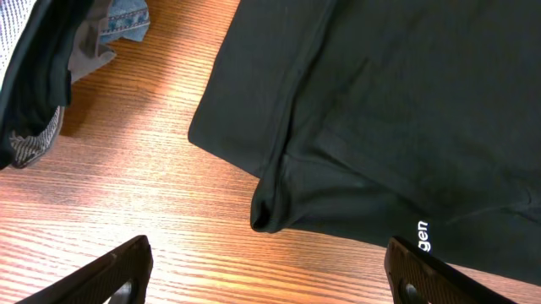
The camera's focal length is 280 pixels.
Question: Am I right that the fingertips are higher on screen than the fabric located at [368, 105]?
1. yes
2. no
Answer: 2

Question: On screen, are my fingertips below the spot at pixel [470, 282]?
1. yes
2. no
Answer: 2

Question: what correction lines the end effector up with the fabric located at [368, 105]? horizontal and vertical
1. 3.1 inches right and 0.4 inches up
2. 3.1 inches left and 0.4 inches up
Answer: 1

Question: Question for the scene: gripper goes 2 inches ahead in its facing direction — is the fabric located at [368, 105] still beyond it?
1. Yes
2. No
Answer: 1

